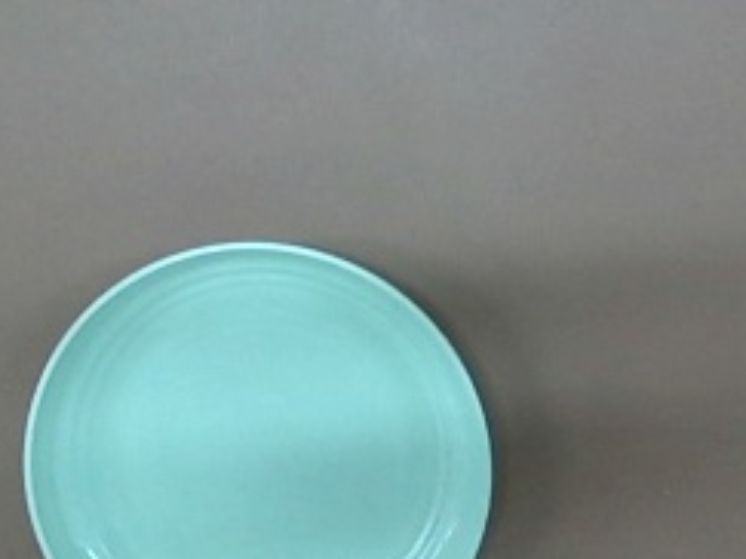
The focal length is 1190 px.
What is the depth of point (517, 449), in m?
0.53
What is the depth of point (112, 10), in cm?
50.8
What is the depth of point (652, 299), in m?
0.52
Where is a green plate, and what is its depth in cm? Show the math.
Pixel: (259, 453)
Opposite edges: (26, 468), (489, 468)
Size in the image = 489 − 26 = 463 px
Physical size ≈ 19.6 cm
Depth = focal length × physical size / size in the image = 1190 × 19.6 / 463 = 50.4 cm
